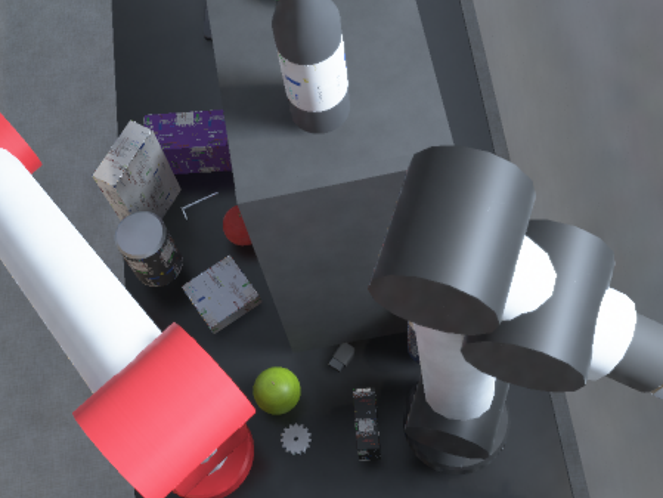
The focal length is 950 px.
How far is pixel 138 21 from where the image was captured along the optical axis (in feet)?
5.274

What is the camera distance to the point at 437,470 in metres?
1.252

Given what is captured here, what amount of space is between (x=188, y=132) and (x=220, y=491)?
531 millimetres

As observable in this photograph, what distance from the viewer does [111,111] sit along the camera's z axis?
2550mm

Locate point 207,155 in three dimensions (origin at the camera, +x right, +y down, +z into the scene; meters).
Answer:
(-0.187, -0.140, 1.429)

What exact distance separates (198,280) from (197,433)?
0.636 metres

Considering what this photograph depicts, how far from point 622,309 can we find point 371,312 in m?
0.476

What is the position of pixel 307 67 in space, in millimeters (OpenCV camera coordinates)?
(-21, -160, 844)

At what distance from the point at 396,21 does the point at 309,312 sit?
395 mm

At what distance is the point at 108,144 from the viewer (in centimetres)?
250.8

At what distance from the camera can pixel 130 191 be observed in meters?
1.320

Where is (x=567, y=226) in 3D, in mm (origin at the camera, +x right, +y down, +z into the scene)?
(198, -18, 807)

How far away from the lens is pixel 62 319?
33.22 inches

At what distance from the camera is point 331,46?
2.731 ft

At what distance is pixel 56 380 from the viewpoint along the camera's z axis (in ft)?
7.361

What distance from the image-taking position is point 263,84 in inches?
38.41

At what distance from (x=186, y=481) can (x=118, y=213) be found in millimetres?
426
